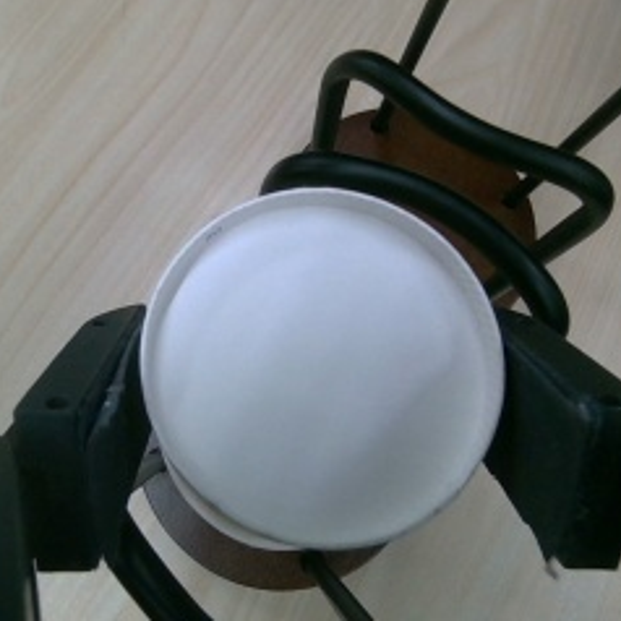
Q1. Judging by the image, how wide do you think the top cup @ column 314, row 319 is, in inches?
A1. About 2.0 in

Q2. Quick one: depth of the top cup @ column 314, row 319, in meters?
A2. About 0.081 m

